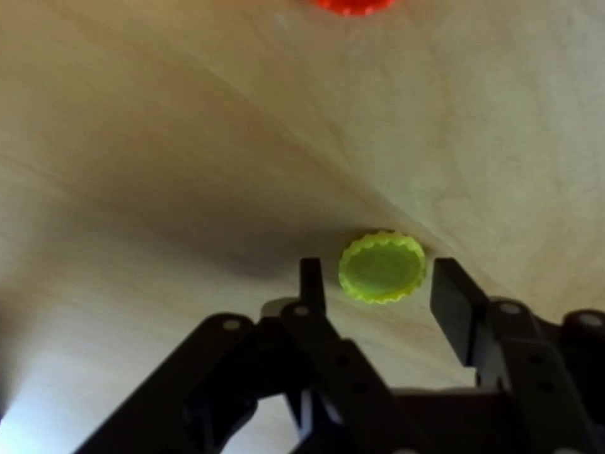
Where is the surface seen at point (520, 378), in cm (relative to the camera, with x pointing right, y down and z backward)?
(4.3, 3.0, -9.1)

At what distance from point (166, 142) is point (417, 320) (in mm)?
123

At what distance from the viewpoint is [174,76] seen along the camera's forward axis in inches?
5.03

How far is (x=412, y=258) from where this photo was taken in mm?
165

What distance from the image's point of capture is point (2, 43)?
0.122m

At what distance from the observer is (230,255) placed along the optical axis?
169 millimetres

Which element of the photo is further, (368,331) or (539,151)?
(368,331)

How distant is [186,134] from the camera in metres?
0.139

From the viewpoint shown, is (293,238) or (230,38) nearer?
(230,38)

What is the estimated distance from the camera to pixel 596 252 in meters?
0.171

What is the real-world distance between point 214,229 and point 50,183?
0.178 feet

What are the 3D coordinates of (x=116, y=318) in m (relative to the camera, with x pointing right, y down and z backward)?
(-0.077, 0.038, -0.190)

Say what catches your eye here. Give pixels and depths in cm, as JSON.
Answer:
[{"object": "desk", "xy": [520, 157], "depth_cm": 14.5}]

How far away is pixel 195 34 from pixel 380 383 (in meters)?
0.097

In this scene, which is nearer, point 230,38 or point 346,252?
point 230,38

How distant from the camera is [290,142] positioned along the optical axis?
0.463 feet

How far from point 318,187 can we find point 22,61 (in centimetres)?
9.1

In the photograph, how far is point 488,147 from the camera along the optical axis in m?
0.143
